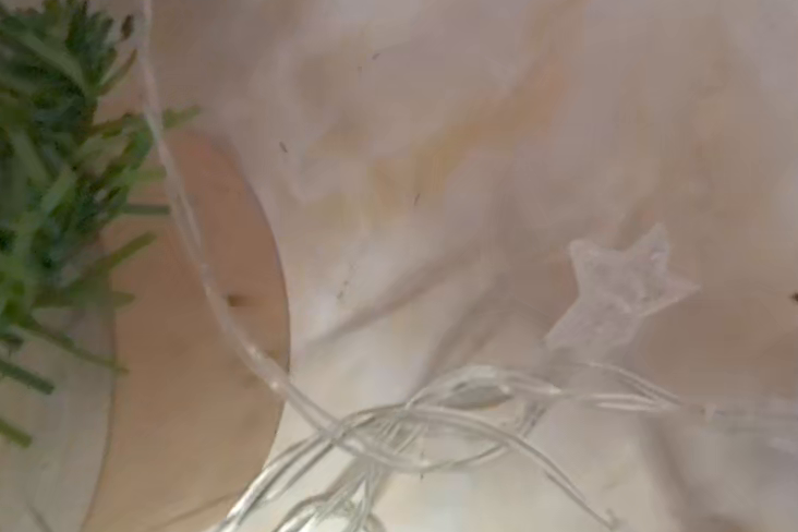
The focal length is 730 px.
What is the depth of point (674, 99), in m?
0.13
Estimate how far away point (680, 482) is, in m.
0.13
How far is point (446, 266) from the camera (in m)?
0.15
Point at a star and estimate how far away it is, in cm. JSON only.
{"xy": [631, 285], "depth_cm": 13.7}
